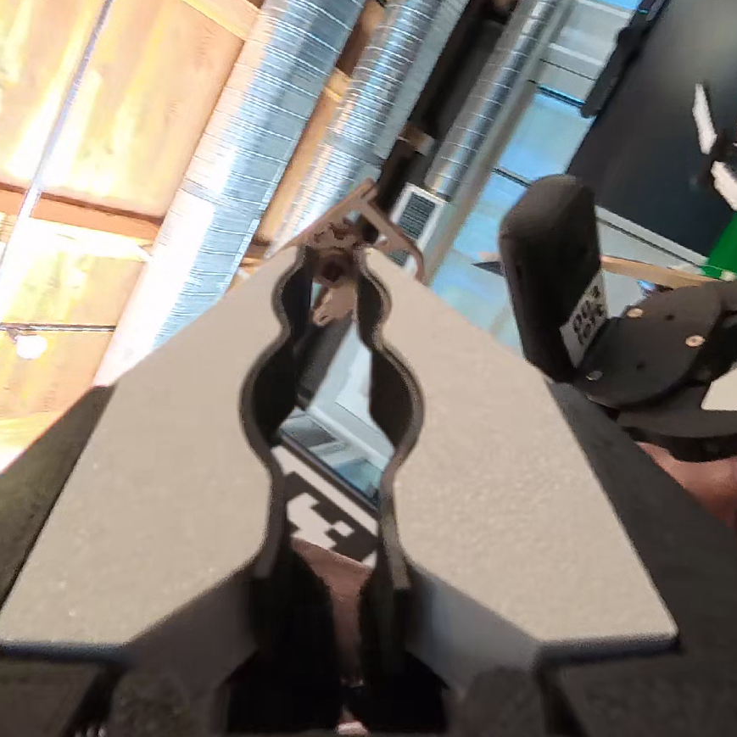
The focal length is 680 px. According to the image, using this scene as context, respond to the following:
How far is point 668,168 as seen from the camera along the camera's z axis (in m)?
3.722

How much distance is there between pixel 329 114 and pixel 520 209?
424.8 centimetres

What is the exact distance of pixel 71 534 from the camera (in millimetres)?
74

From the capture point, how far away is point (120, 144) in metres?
3.312

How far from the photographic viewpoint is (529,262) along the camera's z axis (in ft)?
0.900

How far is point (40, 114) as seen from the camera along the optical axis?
289.5cm

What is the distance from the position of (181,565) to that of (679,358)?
253mm

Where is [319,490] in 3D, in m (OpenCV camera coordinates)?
(-0.064, 0.149, 0.869)

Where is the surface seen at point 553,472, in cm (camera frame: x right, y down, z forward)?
(2.2, 1.2, 8.3)

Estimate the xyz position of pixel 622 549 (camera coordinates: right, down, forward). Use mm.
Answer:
(27, 19, 75)

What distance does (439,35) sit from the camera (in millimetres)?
3720

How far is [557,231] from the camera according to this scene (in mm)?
266

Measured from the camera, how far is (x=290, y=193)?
169.50 inches

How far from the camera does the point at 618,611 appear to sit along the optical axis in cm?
6.9
